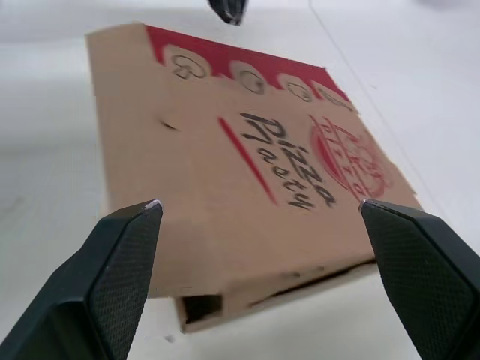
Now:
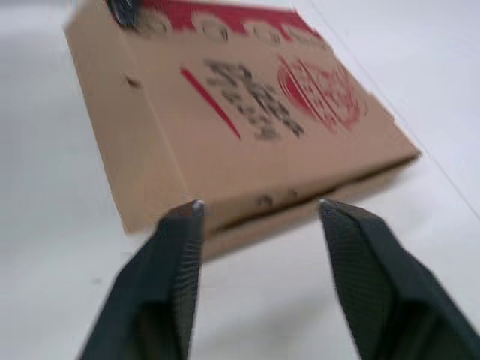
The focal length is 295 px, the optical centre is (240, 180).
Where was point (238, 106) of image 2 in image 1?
[273, 167]
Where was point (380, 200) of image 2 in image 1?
hidden
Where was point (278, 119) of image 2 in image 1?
[310, 185]
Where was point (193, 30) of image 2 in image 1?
[230, 77]
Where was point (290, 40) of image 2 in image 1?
[320, 98]
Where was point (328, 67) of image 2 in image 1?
[354, 131]
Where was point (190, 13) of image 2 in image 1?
[227, 58]
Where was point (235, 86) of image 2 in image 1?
[270, 144]
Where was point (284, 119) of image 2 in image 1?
[316, 185]
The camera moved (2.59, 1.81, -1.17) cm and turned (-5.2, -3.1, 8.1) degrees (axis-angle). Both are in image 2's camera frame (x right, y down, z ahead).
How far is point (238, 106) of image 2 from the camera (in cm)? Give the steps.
Same point in image 1: (273, 167)
Lens distortion: small
Without the rotation = (273, 167) rotated by (5.2, 3.1, -8.1) degrees = (285, 134)
Disparity in x = 285 - 238 = 47 px
Pixels from centre = 285 - 240 = 45 px
Depth = (focal length * move right - pixels from centre * move ahead) / disparity = (295 * 2.59 - 45 * (-1.17)) / 47 = (764.05 - (-52.65)) / 47 = 816.7 / 47 = 17.4 cm
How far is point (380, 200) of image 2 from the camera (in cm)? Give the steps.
Same point in image 1: hidden, so can't triangulate
Estimated depth ~ 24.1 cm
